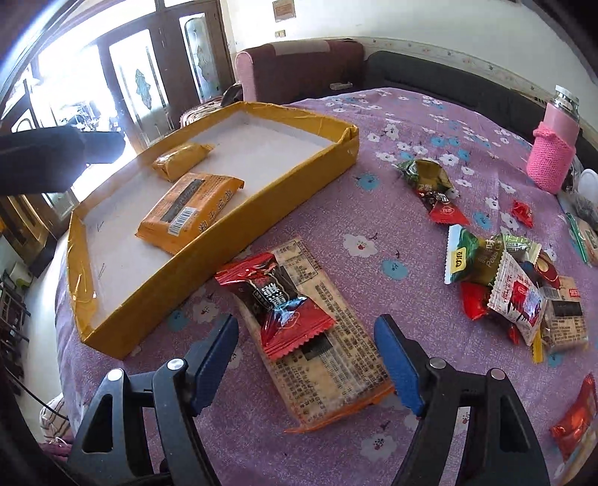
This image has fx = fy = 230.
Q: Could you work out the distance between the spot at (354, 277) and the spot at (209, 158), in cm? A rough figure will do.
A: About 25 centimetres.
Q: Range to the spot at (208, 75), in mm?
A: It's 2196 millimetres away.
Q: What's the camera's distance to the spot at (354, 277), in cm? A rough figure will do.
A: I'd estimate 16 centimetres.
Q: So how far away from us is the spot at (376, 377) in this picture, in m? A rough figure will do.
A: That's 0.10 metres.
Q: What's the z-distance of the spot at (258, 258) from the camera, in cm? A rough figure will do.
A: It's 14 centimetres away.
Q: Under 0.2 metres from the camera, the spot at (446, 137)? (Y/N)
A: N.
